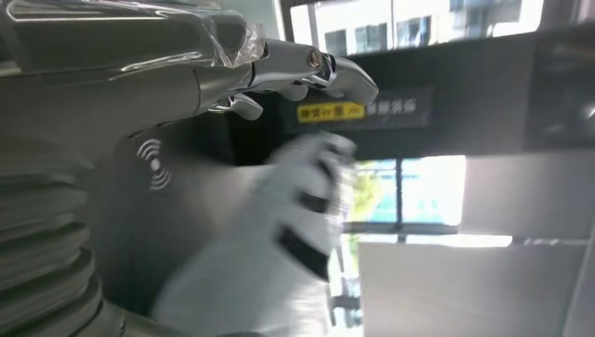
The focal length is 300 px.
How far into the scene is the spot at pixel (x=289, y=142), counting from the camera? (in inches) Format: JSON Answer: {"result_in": 15.2}
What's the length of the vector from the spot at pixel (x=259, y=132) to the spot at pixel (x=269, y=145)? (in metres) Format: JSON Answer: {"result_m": 0.021}
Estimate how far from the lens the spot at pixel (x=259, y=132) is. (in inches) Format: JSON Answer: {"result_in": 15.6}
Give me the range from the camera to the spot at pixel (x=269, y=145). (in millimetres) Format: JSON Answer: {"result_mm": 399}
